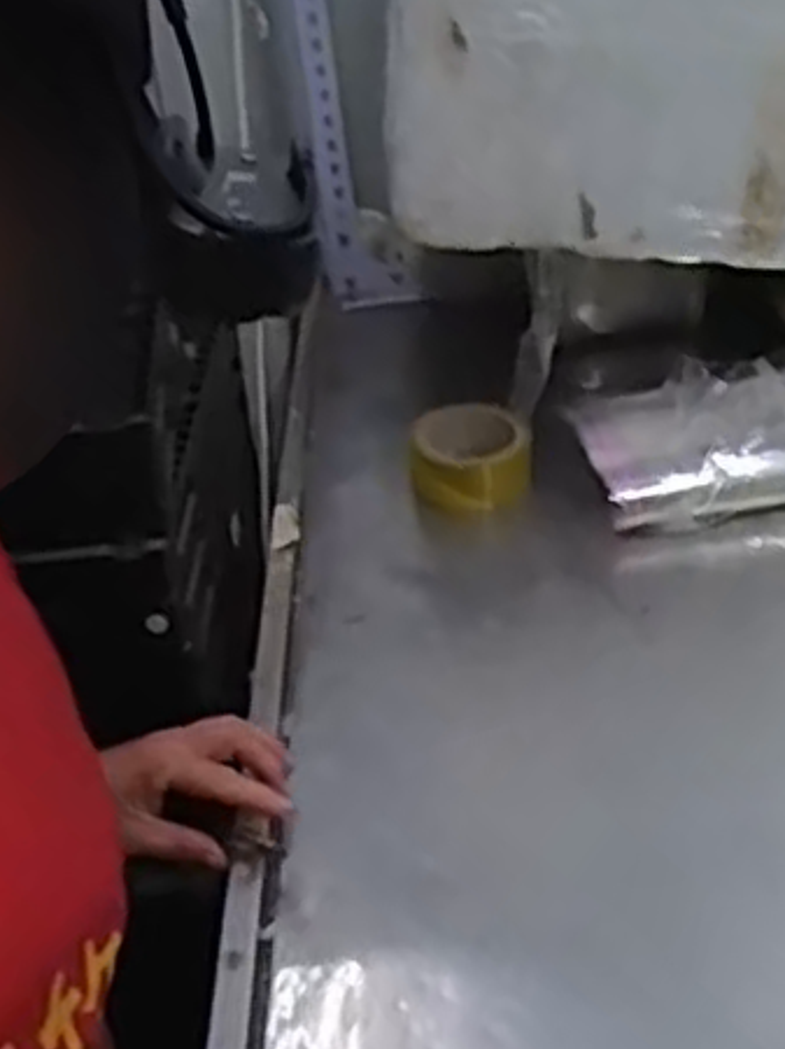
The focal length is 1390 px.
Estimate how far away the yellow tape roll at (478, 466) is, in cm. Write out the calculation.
Edges: (409, 459), (530, 459)
True span ≈ 10.1 cm
Span in pixels = 530 - 409 = 121 px
Distance = focal length · true span / span in pixels = 1390 · 10.1 / 121 = 116.0 cm
